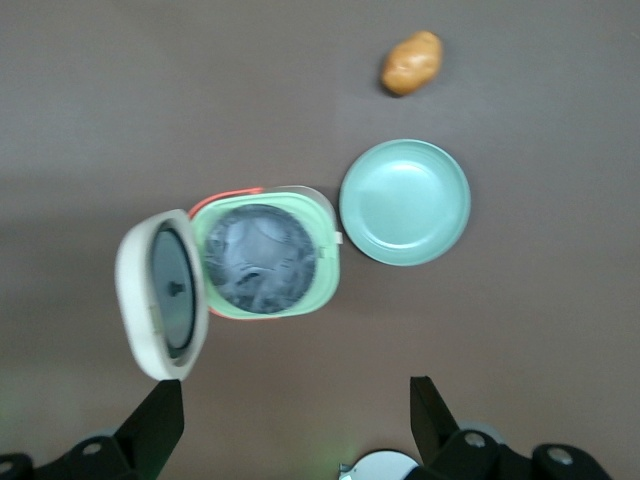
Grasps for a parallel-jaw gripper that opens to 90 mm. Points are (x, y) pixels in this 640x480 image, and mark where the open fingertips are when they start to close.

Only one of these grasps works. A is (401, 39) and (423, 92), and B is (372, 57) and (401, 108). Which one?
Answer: A

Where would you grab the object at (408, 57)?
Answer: [[395, 40], [426, 92]]

